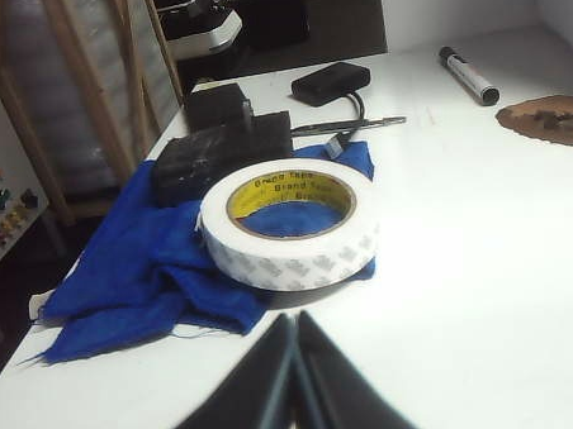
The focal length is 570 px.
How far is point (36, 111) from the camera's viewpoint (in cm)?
220.8

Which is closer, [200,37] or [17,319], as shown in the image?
[17,319]

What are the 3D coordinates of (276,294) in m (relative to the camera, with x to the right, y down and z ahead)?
(-0.006, 0.050, 0.360)

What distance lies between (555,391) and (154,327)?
222 mm

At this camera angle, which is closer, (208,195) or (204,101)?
(208,195)

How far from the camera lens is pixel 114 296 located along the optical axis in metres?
0.377

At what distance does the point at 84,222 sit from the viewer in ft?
7.822

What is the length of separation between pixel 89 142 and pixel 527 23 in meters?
1.929

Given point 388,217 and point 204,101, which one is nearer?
point 388,217

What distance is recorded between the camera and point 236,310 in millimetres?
342

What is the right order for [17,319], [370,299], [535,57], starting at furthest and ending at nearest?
[17,319] → [535,57] → [370,299]

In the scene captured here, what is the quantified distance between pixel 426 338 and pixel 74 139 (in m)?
2.195

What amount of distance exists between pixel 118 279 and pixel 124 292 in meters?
0.019

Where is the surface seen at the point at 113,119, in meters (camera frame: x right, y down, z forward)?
(-0.663, -0.365, 2.199)

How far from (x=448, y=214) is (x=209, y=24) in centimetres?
311.8

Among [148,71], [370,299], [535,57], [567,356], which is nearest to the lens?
[567,356]

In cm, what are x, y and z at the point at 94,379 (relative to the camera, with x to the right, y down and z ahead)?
(-11.4, 9.8, 34.8)

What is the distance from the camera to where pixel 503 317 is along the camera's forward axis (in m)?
0.318

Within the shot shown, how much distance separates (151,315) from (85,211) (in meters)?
2.160

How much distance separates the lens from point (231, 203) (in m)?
0.374

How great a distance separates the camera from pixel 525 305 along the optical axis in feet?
1.053

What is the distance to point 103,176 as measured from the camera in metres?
2.379

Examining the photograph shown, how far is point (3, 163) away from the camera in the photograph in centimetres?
197.0
